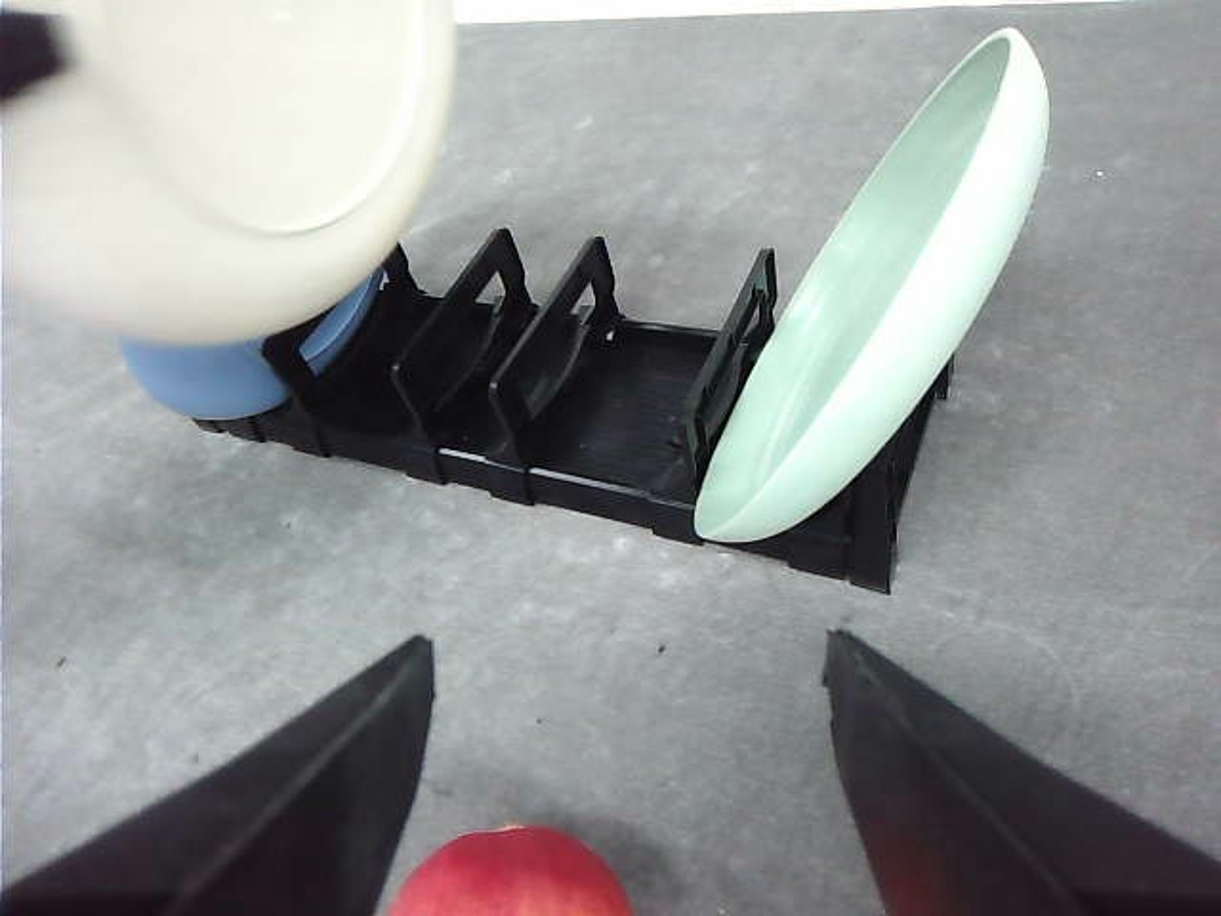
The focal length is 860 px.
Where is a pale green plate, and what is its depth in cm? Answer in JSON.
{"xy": [828, 352], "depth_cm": 37.8}
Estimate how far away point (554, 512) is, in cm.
41.1
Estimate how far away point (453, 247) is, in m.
0.576
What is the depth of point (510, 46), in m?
0.755
